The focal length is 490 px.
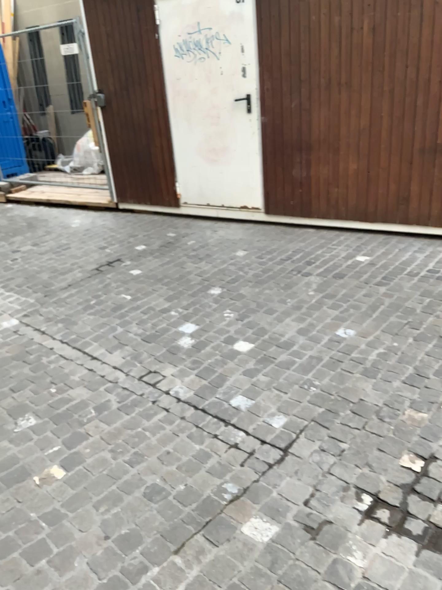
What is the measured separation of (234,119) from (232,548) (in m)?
3.94

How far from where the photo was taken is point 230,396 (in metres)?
2.51

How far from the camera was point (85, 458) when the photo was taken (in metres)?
2.14

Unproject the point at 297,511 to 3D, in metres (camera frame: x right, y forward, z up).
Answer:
(0.29, 1.82, -0.83)

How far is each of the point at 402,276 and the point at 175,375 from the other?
6.37 feet

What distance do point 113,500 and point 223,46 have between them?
3992 mm

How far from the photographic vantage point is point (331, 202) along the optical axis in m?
4.59

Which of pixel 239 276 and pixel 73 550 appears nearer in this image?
pixel 73 550

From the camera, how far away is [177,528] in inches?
69.9

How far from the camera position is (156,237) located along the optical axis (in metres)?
4.93

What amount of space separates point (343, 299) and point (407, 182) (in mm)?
1444

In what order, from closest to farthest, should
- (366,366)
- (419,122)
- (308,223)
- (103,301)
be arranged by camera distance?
1. (366,366)
2. (103,301)
3. (419,122)
4. (308,223)

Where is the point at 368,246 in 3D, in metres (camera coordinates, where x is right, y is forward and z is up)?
(1.29, 4.28, 0.36)

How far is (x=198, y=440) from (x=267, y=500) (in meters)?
0.46

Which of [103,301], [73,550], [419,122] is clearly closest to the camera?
[73,550]

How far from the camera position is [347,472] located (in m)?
1.99

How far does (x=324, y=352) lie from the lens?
9.22 feet

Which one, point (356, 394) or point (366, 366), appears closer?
point (356, 394)

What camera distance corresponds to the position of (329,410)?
7.70 ft

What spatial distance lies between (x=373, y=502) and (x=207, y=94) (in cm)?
401

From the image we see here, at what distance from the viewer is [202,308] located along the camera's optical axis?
344 centimetres

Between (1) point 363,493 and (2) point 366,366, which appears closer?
(1) point 363,493

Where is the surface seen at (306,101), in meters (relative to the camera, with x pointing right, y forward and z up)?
(0.76, 4.31, 1.64)
